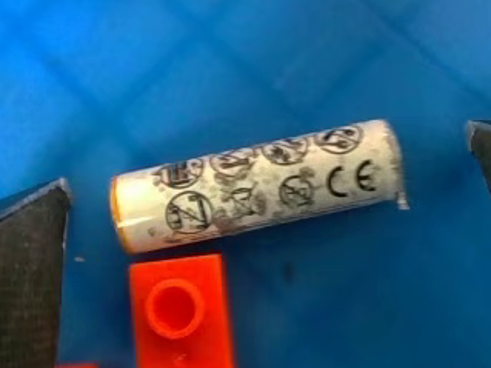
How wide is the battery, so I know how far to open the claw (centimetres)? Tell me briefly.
The battery measures 1.4 centimeters across.
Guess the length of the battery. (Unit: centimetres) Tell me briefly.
The true length of the battery, not its pixel size, is 4.9 centimeters.
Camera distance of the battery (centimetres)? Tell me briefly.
Seen from the camera, the battery lies at a depth of 10.1 centimeters.
